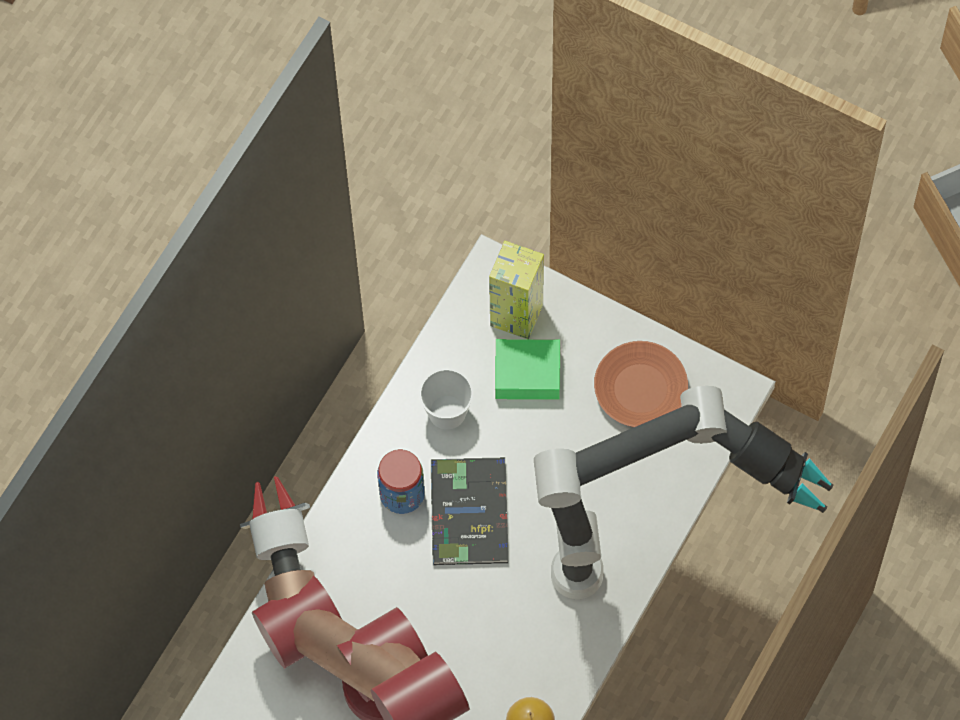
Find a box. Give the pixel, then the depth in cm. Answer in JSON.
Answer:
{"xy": [516, 289], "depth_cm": 505.2}

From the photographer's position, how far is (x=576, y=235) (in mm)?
5757

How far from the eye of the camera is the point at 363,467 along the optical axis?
5128 mm

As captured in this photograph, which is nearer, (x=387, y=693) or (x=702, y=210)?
(x=387, y=693)

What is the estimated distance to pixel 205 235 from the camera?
15.935 feet

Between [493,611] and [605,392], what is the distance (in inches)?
15.81

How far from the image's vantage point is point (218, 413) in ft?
17.586

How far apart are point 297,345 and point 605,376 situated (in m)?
0.676

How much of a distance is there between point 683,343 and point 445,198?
1.004m

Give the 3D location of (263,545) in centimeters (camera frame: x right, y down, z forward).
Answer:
(-32.8, 28.1, 493.7)

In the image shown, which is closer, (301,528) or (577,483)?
(577,483)

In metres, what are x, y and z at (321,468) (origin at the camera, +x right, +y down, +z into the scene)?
(-0.285, 0.195, 5.877)

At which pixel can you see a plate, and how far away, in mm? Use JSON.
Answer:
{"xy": [639, 382], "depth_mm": 5175}

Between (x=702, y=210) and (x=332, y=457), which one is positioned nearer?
(x=702, y=210)

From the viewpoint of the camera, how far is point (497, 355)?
5155mm

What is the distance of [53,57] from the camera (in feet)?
20.403

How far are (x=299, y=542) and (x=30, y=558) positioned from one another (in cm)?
41.0

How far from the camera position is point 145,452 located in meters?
5.091

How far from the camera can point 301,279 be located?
17.843 ft
